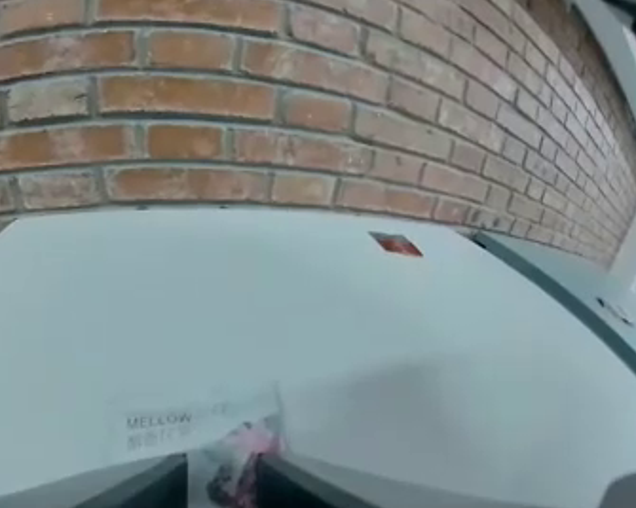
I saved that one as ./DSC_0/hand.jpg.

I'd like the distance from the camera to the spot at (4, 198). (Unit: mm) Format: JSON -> {"answer_mm": 236}
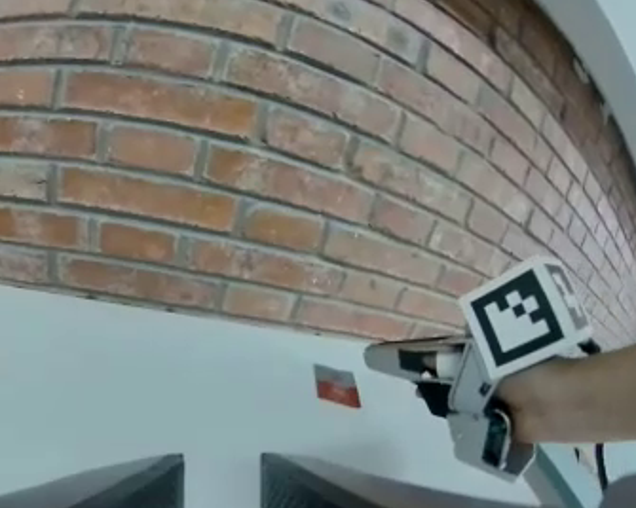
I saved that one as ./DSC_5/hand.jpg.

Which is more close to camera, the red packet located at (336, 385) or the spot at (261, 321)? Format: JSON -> {"answer": "red packet located at (336, 385)"}
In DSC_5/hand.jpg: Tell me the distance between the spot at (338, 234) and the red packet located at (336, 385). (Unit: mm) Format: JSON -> {"answer_mm": 204}
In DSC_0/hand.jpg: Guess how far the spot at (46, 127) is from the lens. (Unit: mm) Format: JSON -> {"answer_mm": 246}
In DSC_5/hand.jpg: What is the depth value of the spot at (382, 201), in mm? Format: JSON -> {"answer_mm": 424}
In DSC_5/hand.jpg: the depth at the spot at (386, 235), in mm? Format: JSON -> {"answer_mm": 444}
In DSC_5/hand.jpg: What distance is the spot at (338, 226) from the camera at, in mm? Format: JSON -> {"answer_mm": 411}
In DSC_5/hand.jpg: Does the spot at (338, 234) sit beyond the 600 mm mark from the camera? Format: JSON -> {"answer": false}
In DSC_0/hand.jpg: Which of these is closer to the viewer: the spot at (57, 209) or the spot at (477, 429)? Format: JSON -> {"answer": "spot at (477, 429)"}
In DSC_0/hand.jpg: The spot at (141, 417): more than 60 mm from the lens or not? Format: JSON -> {"answer": true}
